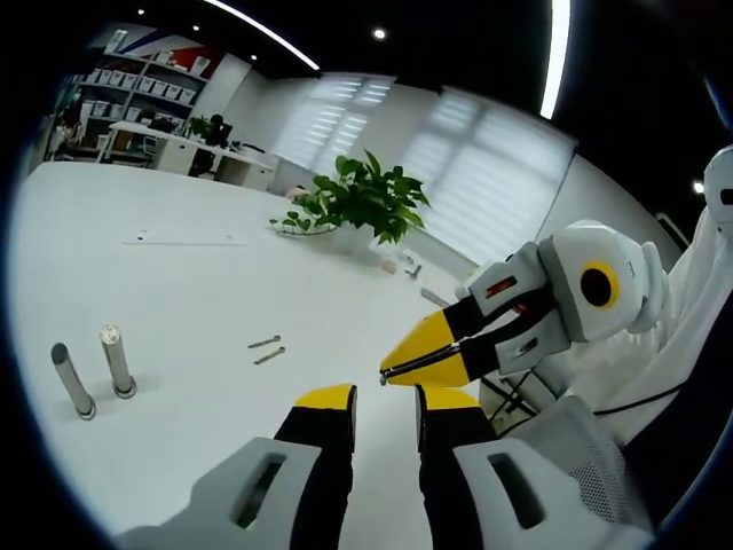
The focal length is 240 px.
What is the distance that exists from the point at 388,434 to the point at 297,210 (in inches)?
42.57

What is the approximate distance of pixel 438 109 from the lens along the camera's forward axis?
7.631 ft

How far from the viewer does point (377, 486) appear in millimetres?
167

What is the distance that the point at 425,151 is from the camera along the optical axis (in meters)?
2.416

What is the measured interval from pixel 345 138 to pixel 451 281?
2.507m

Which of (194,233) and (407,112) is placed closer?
(194,233)

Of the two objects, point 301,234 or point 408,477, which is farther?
point 301,234

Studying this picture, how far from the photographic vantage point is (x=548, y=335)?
132 mm

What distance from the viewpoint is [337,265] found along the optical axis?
2.258ft

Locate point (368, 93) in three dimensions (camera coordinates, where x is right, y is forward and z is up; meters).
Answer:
(-0.197, 2.716, 2.663)

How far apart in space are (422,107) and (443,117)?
0.335 meters

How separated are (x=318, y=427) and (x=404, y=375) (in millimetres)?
72

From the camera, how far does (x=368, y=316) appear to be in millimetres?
494

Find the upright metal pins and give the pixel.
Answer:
[117, 361]

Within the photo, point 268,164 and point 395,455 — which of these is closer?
point 395,455

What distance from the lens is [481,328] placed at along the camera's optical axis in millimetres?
137

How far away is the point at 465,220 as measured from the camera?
2.282 meters

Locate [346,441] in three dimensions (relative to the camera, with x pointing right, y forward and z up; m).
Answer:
(-0.012, 0.065, -0.053)
